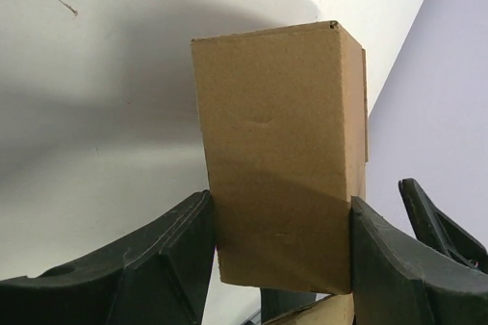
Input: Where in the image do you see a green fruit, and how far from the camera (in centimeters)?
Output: No green fruit in view
